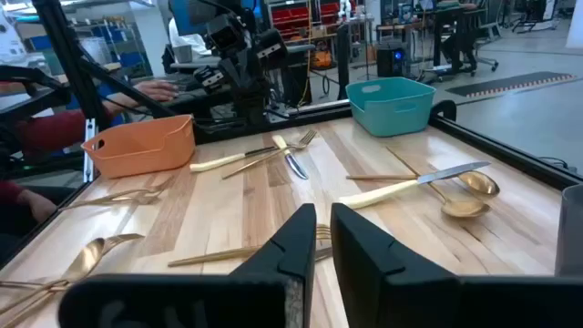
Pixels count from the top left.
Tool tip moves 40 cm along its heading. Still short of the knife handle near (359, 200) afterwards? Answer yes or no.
No
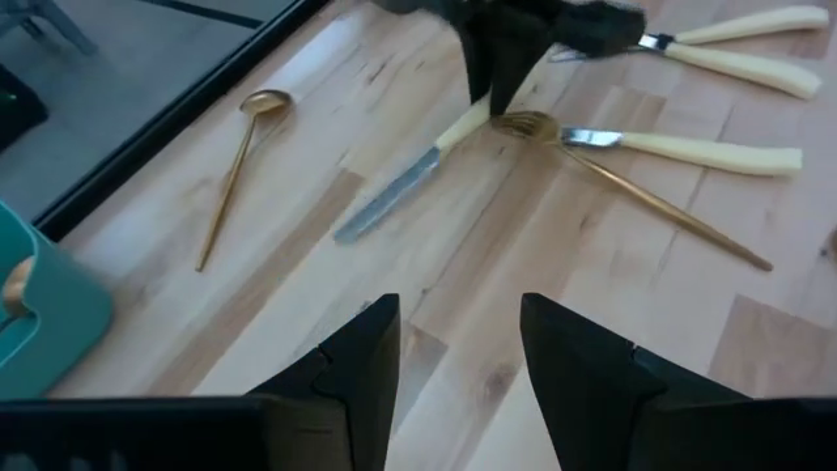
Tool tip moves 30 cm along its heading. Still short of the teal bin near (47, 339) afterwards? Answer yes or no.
No
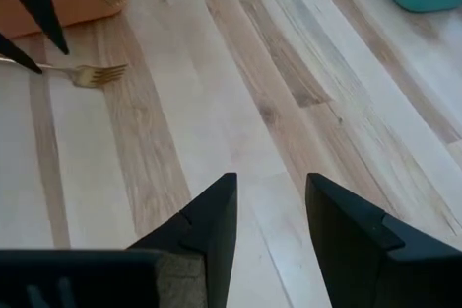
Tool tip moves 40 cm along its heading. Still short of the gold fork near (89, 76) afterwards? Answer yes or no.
No
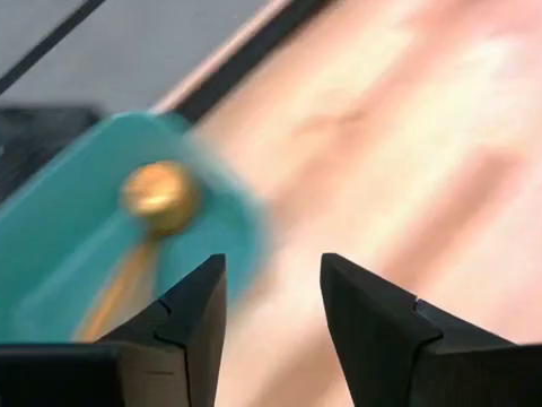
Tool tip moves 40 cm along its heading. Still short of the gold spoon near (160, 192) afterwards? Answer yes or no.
No
